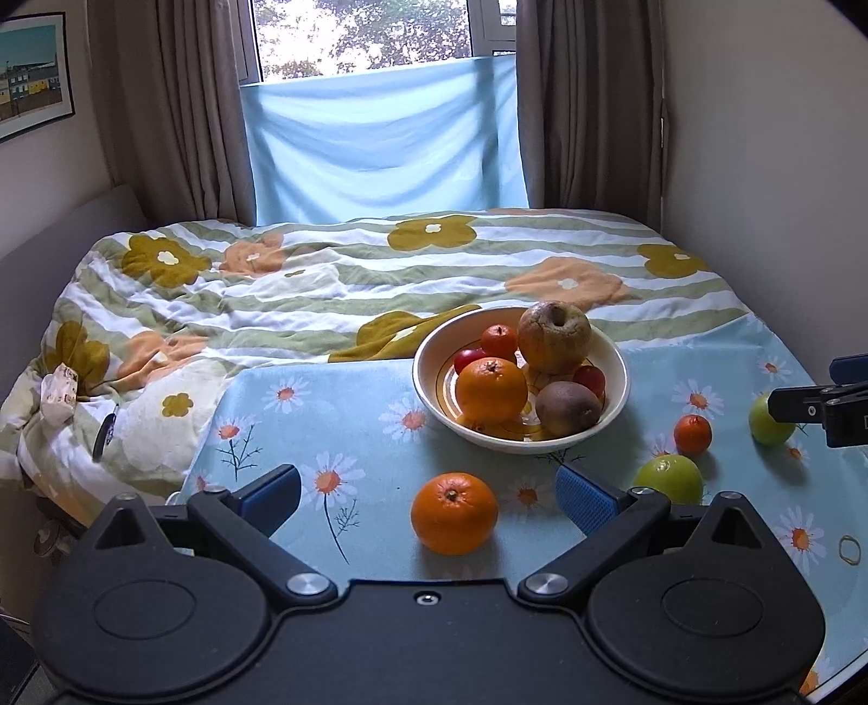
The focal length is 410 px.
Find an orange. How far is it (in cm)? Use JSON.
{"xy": [453, 515], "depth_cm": 24.5}
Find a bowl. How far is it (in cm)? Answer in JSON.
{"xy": [429, 370], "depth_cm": 38.6}
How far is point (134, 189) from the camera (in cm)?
123.1
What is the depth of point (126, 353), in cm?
79.2
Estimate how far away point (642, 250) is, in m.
1.019
